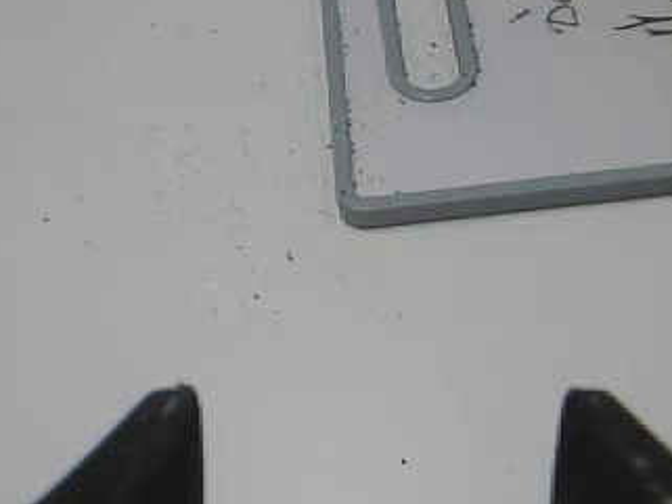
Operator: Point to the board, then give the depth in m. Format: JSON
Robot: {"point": [560, 153], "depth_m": 0.424}
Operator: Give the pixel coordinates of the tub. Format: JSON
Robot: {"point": null}
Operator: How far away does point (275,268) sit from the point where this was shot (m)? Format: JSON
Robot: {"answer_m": 0.417}
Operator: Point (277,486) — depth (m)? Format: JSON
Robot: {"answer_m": 0.363}
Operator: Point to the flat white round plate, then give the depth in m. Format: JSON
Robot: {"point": null, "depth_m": null}
